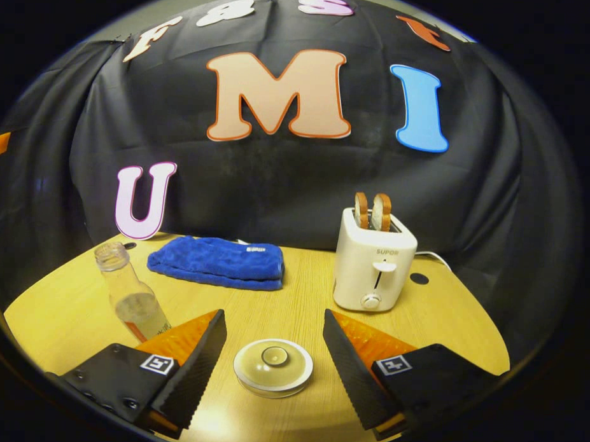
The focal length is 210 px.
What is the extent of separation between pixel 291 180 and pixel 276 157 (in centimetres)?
8.4

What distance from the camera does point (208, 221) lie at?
62.9 cm

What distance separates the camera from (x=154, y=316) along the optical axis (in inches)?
6.72

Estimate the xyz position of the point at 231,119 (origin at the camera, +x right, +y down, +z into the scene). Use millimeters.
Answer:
(-162, -310, 465)

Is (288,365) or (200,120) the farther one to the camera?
(200,120)

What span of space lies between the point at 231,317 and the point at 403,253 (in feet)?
1.027

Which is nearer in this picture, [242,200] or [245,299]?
[245,299]

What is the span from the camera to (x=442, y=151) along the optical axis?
1.392 ft

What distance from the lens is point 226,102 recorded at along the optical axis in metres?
0.440

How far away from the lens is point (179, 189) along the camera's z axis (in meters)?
0.588

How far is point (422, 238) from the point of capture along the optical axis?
0.510 meters

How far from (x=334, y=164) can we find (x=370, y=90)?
27.0 centimetres

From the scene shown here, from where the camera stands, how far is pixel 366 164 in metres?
0.499

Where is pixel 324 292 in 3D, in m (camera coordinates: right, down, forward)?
(0.065, 0.171, 0.402)

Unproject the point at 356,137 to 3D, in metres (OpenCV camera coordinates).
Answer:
(0.164, -0.248, 0.475)

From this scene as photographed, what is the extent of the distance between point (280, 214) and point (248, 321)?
35.8 centimetres

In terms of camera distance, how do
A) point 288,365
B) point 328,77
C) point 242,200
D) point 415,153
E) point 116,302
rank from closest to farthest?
1. point 116,302
2. point 288,365
3. point 328,77
4. point 415,153
5. point 242,200

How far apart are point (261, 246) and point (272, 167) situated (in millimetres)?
246

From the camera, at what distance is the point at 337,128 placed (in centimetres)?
47.1

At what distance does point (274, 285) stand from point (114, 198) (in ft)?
1.997

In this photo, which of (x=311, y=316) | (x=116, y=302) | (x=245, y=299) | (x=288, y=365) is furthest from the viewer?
(x=245, y=299)

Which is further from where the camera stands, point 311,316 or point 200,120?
point 200,120

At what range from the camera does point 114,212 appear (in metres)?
0.488
